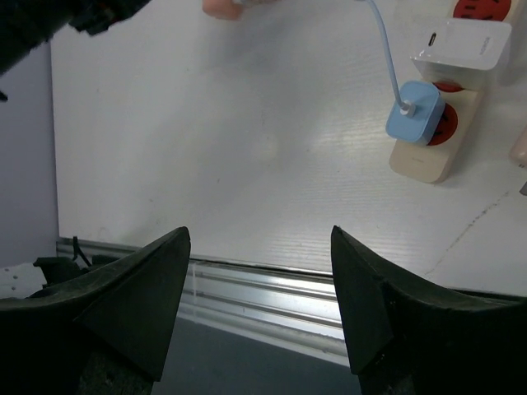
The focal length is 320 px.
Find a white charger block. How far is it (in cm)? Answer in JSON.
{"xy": [462, 53], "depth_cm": 20.4}
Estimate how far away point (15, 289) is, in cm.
44.0
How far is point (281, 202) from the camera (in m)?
0.396
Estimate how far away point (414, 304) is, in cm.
6.5
